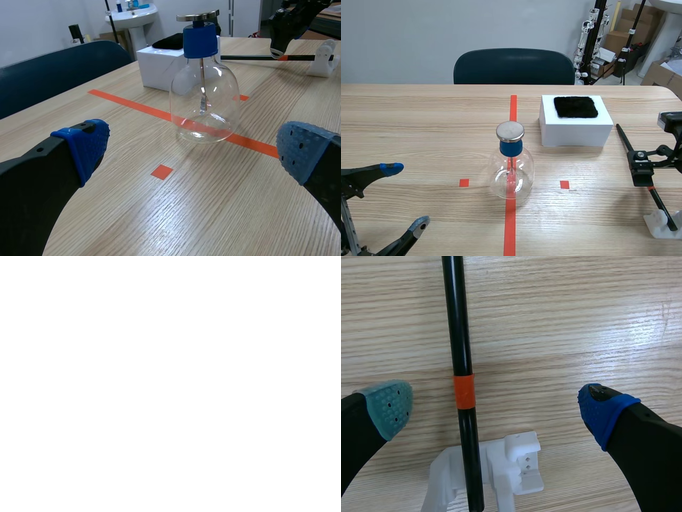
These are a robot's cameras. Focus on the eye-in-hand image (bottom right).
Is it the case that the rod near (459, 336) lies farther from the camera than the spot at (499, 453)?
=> No
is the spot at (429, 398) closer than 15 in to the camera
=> Yes
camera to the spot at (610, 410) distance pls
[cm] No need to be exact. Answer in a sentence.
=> Relative to the camera, the spot at (610, 410) sits at a depth of 9 cm.
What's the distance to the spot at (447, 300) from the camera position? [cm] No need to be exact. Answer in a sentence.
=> The range from the camera to the spot at (447, 300) is 12 cm.
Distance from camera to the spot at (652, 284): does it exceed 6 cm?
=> Yes
